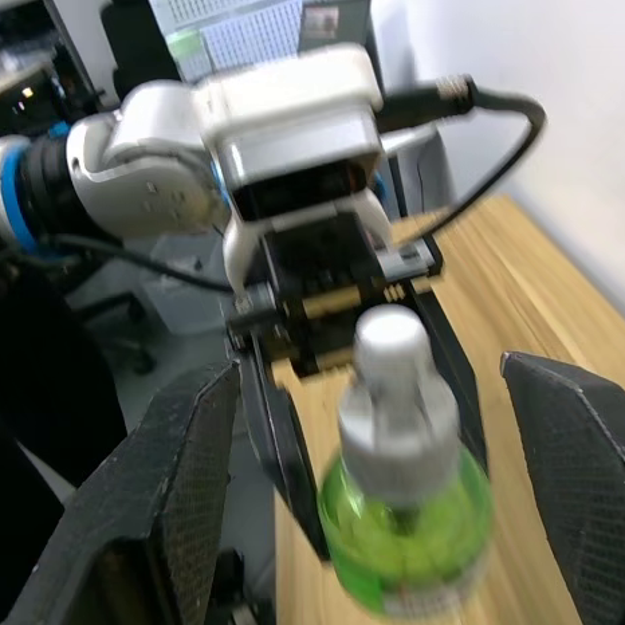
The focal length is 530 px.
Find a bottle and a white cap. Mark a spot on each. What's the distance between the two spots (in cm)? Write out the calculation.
Bottle: at (404, 499), depth ≈ 11.8 cm
White cap: at (401, 445), depth ≈ 10.6 cm
Gap across the image ≈ 1.5 cm
Depth gap = 11.8 - 10.6 = 1.2 cm
Distance = √(gap across the image² + depth gap²) = √(1.5² + 1.2²) = 1.9 cm
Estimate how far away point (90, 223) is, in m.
0.27
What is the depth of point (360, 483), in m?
0.12
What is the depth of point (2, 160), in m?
0.26
